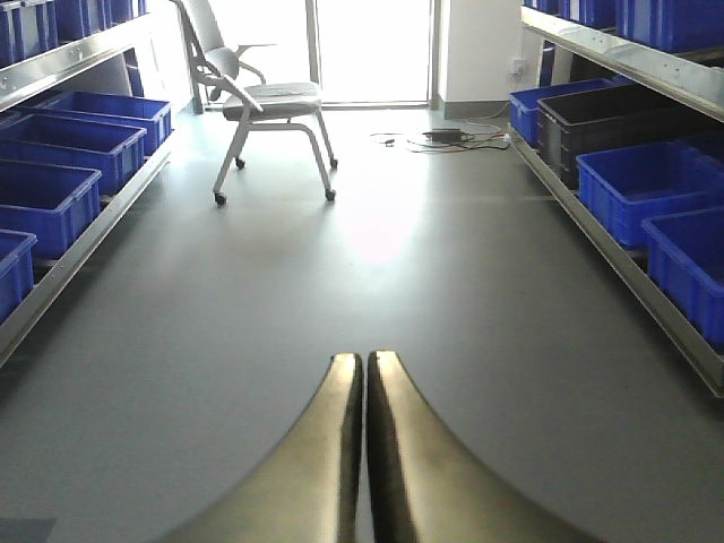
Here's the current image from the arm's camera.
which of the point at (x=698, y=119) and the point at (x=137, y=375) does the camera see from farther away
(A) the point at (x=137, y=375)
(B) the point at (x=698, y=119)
(B)
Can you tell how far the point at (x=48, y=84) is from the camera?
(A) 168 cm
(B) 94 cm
(A)
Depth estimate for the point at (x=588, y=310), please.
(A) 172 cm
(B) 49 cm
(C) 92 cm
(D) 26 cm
(A)
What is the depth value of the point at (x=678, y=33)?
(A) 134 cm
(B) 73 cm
(A)
